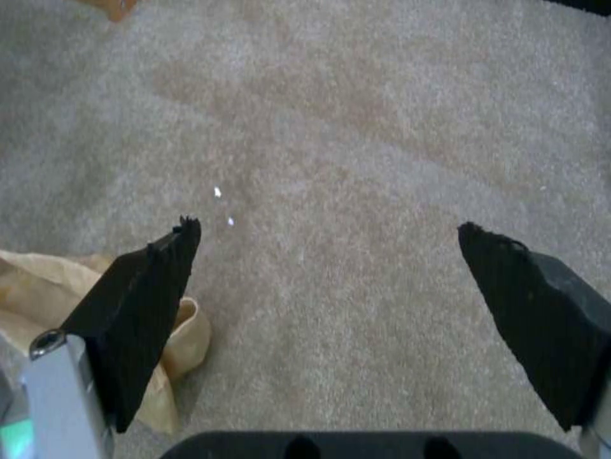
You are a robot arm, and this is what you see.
sensor-to-pixel 264,115 distance: 15.5 inches
range to pixel 471,302: 11.9 inches
3D distance between pixel 291,125 and pixel 83,412: 14.0 inches
pixel 401,206 observed depth: 13.6 inches
further back: pixel 211,342 or pixel 291,125: pixel 291,125
spatial distance pixel 401,206 to pixel 264,115: 7.5 inches
pixel 443,416 depth estimate: 10.2 inches
pixel 83,412 depth value: 2.2 inches
